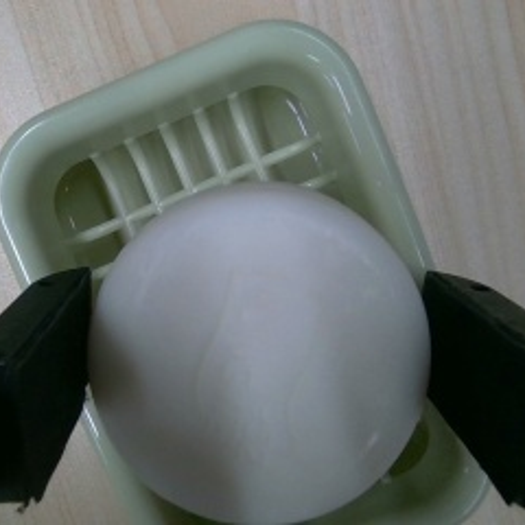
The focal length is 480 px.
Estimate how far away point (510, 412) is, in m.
0.07
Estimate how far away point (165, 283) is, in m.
0.07
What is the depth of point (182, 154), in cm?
11.2
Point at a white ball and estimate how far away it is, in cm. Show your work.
Position in the image: (261, 342)
Edges: (90, 353), (427, 353)
Size in the image = 427 − 90 = 337 px
Actual size ≈ 5.3 cm
Depth = focal length × actual size / size in the image = 480 × 5.3 / 337 = 7.5 cm
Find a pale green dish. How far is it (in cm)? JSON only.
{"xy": [248, 110], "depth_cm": 11.3}
